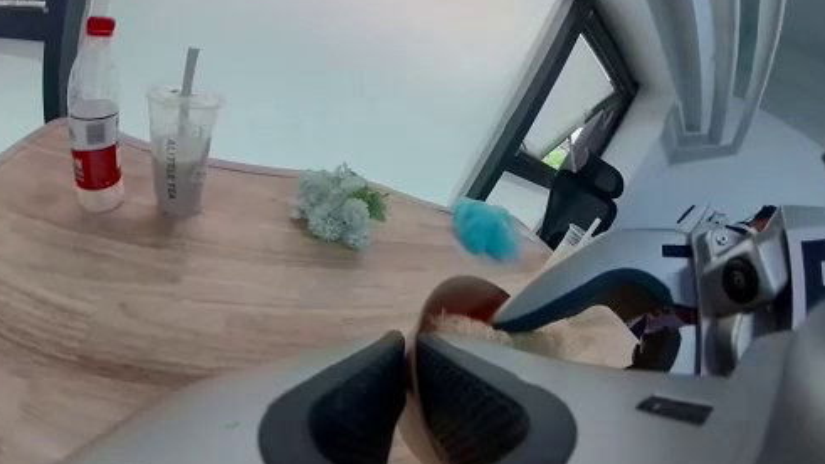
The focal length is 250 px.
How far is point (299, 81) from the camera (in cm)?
70.1
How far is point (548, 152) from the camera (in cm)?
168.9
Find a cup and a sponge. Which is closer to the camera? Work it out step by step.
Cup: pixel (180, 120), depth ≈ 20.4 cm
Sponge: pixel (483, 227), depth ≈ 54.7 cm
Compare the depths: 20.4 < 54.7
Closer to the camera: cup
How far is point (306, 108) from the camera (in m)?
0.76
